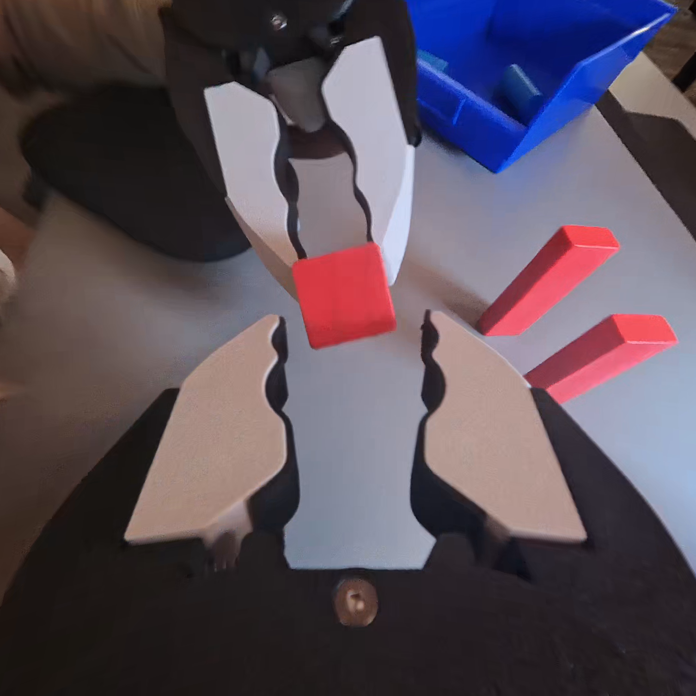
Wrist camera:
Could you estimate how far the grey tabletop near column 354, row 449 is from the camera?
Answer:
20.4 centimeters.
Guess how far the blue cylinder near column 520, row 86 is from the lens.
Answer:
39.7 centimeters.
Does the gap between the lens and the spot at column 517, row 92 exceed 70 centimeters? (Y/N)
Answer:
N.
I want to know how far the spot at column 416, row 186 is from the camera.
Answer:
32.5 centimeters.
Is the spot at column 576, row 303 more distant from the camera than 43 centimeters? (Y/N)
Answer:
N.
